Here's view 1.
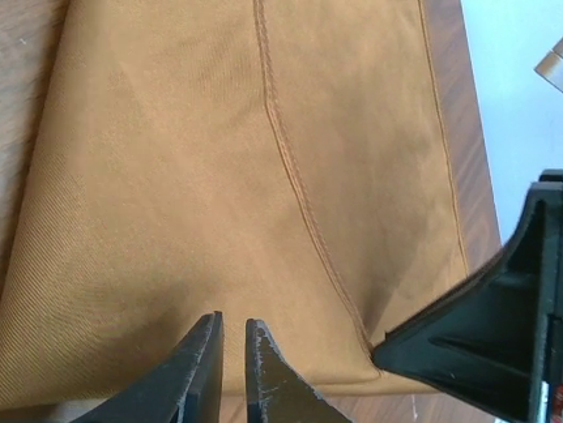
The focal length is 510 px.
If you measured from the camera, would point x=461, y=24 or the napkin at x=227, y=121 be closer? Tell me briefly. The napkin at x=227, y=121, I think.
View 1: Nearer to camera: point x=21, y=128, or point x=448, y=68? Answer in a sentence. Point x=21, y=128 is the nearer one.
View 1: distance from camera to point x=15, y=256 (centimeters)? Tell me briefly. 13.2cm or so.
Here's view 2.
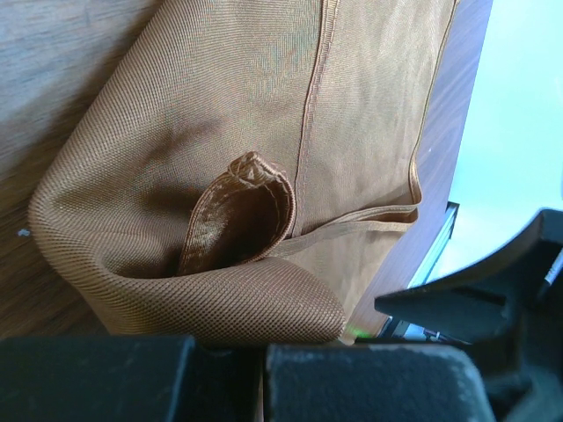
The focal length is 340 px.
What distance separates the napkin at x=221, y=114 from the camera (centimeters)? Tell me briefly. 10.9cm from the camera.
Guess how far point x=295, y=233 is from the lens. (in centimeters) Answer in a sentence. It's about 16.5cm away.
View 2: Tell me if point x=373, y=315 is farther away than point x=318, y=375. Yes.
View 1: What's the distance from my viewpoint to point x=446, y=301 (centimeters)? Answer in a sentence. The depth is 23.7cm.
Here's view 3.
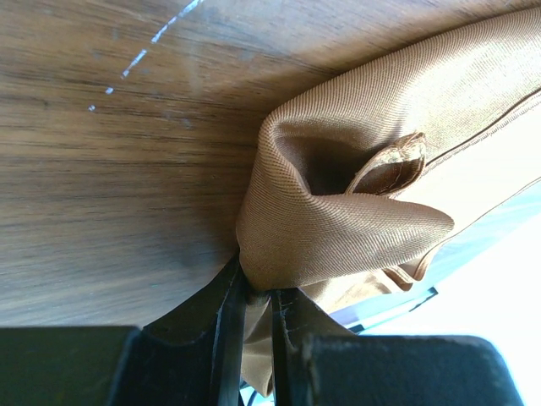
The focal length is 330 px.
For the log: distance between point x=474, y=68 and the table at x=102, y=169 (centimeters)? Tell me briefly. roughly 11.3cm
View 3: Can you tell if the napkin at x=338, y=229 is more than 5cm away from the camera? Yes.
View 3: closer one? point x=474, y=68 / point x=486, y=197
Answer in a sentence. The nearer one is point x=474, y=68.
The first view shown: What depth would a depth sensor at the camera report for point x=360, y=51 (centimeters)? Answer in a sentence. The depth is 27.7cm.
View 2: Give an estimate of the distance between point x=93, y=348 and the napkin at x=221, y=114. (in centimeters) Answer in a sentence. I get 8.8cm.
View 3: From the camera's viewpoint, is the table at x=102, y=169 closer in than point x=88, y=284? Yes.
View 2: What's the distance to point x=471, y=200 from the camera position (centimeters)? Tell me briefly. About 56.9cm from the camera.
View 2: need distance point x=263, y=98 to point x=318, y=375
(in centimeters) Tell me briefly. Roughly 10.9cm in a straight line.
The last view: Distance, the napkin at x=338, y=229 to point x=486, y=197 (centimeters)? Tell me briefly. Somewhere around 20.7cm.
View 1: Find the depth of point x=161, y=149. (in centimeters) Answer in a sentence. I'd say 17.1cm.
